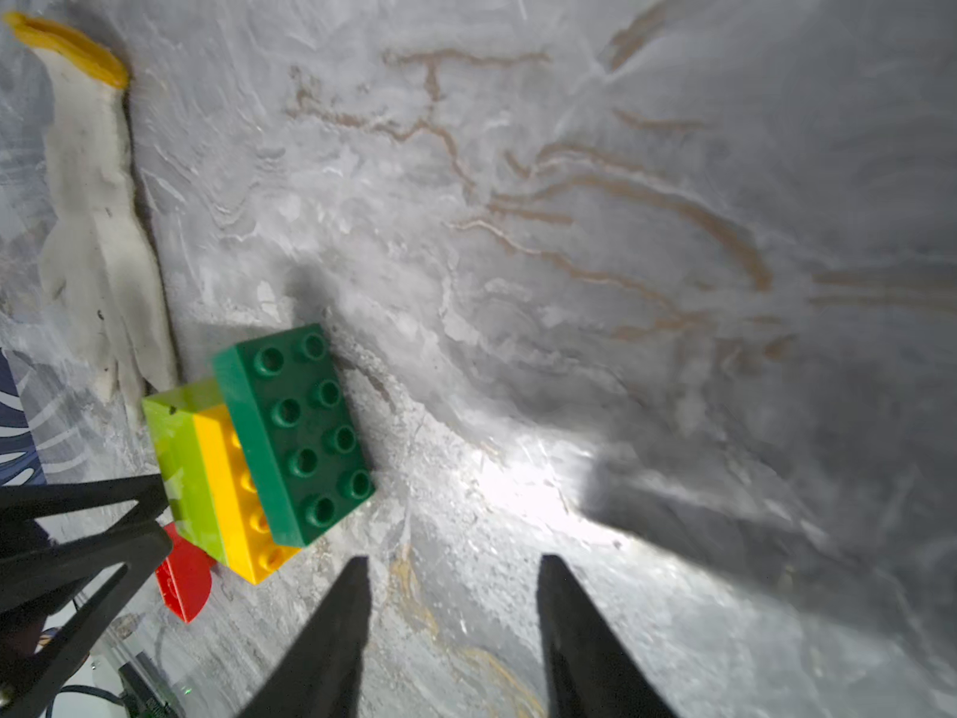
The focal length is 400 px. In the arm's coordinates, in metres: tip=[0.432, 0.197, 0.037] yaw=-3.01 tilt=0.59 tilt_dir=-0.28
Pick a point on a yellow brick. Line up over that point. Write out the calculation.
Yellow brick: pixel (253, 551)
Going straight down, the gripper lands at: (512, 512)
Error right in the image: about -0.084 m
Error up in the image: about -0.027 m
Image right, in the arm's axes = (cos(yaw), sin(yaw)) = (cos(-3.01), sin(-3.01)) = (-0.991, -0.131)
Image up, in the arm's axes = (-sin(yaw), cos(yaw)) = (0.131, -0.991)
Move = error right * image right + error up * image up = -0.084 * (-0.991, -0.131) + (-0.027) * (0.131, -0.991) = (0.080, 0.038) m
New position = tip + move = (0.432, 0.197) + (0.080, 0.038) = (0.512, 0.235) m
Distance to move = sqrt(0.080^2 + 0.038^2) = 0.089 m
Lined up to begin with (within 0.02 m)? 0.089 >= 0.02, so no
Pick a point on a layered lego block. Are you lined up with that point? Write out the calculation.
Layered lego block: pixel (277, 377)
Going straight down, the gripper lands at: (512, 512)
Error right in the image: about -0.069 m
Error up in the image: about 0.034 m
Image right, in the arm's axes = (cos(yaw), sin(yaw)) = (cos(-3.01), sin(-3.01)) = (-0.991, -0.131)
Image up, in the arm's axes = (-sin(yaw), cos(yaw)) = (0.131, -0.991)
Move = error right * image right + error up * image up = -0.069 * (-0.991, -0.131) + 0.034 * (0.131, -0.991) = (0.073, -0.025) m
New position = tip + move = (0.432, 0.197) + (0.073, -0.025) = (0.505, 0.172) m
Distance to move = sqrt(0.073^2 + (-0.025)^2) = 0.077 m
Lined up (within 0.02 m)? 0.077 >= 0.02, so no
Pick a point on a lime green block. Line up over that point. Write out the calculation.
Lime green block: pixel (170, 407)
Going straight down, the gripper lands at: (512, 512)
Error right in the image: about -0.130 m
Error up in the image: about 0.014 m
Image right, in the arm's axes = (cos(yaw), sin(yaw)) = (cos(-3.01), sin(-3.01)) = (-0.991, -0.131)
Image up, in the arm's axes = (-sin(yaw), cos(yaw)) = (0.131, -0.991)
Move = error right * image right + error up * image up = -0.130 * (-0.991, -0.131) + 0.014 * (0.131, -0.991) = (0.131, 0.003) m
New position = tip + move = (0.432, 0.197) + (0.131, 0.003) = (0.563, 0.200) m
Distance to move = sqrt(0.131^2 + 0.003^2) = 0.131 m
Lined up to begin with (within 0.02 m)? 0.131 >= 0.02, so no
